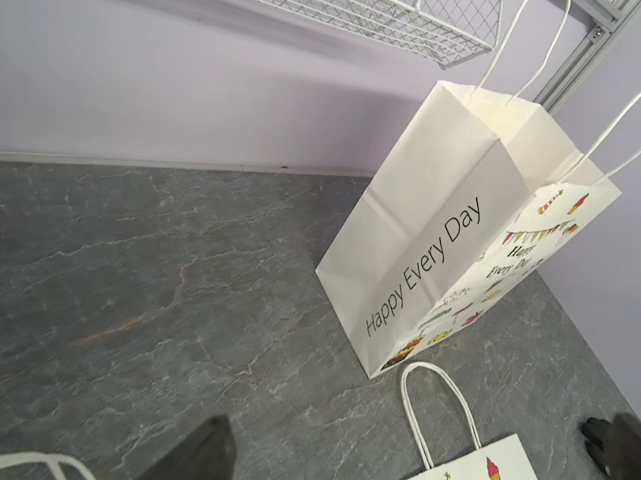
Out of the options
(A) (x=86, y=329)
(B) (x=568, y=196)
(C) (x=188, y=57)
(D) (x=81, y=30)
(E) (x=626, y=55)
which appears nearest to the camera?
(B) (x=568, y=196)

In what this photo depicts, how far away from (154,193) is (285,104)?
0.605 ft

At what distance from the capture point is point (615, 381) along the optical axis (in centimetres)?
58.9

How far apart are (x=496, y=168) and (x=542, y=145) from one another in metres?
0.185

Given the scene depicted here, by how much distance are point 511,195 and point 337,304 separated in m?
0.250

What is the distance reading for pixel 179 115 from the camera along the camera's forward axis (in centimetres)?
49.2

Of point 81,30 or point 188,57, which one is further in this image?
point 188,57

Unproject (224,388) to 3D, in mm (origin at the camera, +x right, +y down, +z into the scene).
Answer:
(-80, 123, 375)

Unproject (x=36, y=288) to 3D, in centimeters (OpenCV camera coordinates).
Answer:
(-22.4, 3.5, 37.9)

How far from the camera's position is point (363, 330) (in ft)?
1.388

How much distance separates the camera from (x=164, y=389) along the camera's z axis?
1.184 ft

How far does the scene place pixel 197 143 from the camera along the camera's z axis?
0.527 m

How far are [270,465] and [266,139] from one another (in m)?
0.373

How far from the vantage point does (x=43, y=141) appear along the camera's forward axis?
0.473m

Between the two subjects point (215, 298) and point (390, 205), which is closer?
point (390, 205)

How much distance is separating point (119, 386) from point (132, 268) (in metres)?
0.105

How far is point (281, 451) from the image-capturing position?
358 mm

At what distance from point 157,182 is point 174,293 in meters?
0.138

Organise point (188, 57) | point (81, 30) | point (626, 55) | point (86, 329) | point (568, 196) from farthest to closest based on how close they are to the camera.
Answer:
point (626, 55) → point (188, 57) → point (81, 30) → point (86, 329) → point (568, 196)

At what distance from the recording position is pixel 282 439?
364mm

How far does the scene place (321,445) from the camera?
14.54 inches

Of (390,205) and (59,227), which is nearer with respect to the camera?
(390,205)

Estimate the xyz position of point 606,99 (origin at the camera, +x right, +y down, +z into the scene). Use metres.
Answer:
(0.524, -0.244, 0.590)
